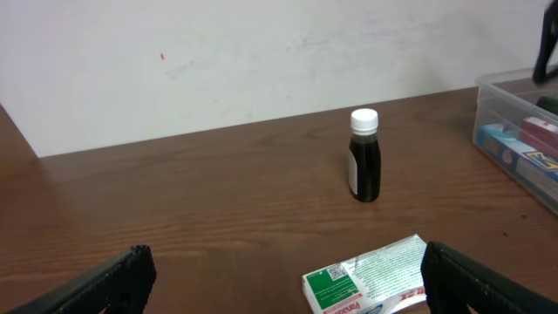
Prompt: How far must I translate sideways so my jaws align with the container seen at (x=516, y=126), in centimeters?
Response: From here, 28.5 centimeters to the right.

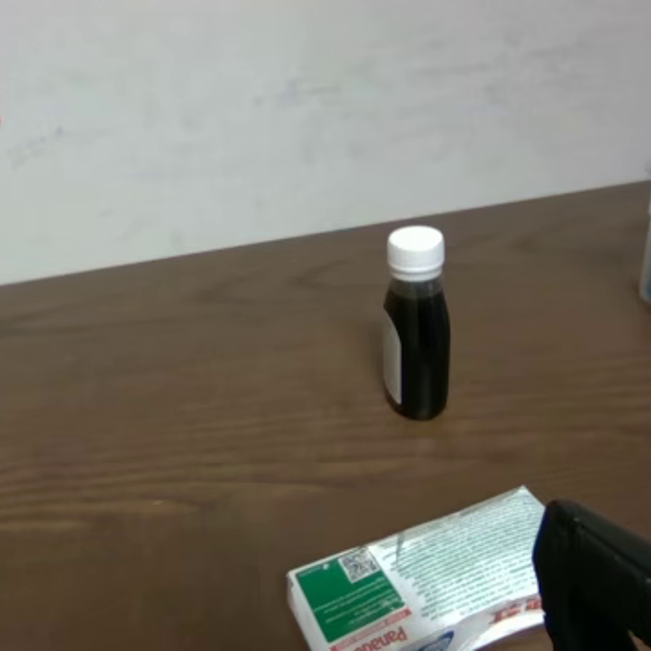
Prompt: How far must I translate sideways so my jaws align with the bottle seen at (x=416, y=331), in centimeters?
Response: From here, 9.8 centimeters to the right.

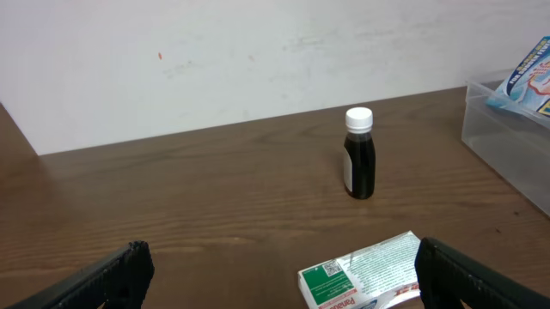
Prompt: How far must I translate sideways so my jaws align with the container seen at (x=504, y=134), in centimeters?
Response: From here, 27.8 centimeters to the right.

